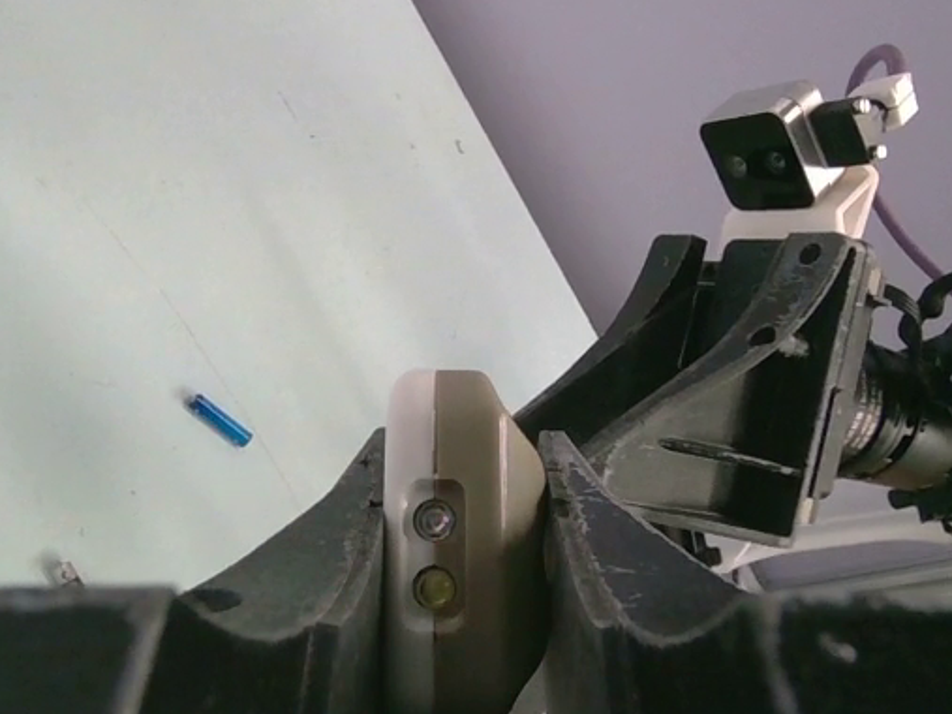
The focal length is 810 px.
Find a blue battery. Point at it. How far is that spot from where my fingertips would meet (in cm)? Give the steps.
Where the fingertips would meet: at (478, 450), depth ≈ 14.9 cm
Blue battery: at (201, 406), depth ≈ 49.5 cm
Ahead = object depth - fingertip depth = 49.5 - 14.9 = 34.6 cm
Right of the fingertips ≈ -17.3 cm
Down from the fingertips ≈ 1.8 cm
Straight-line distance = √(ahead² + right² + down²) = √(34.6² + (-17.3)² + 1.8²) = 38.7 cm
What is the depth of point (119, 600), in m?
0.036
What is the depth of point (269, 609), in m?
0.073
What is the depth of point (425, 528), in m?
0.102
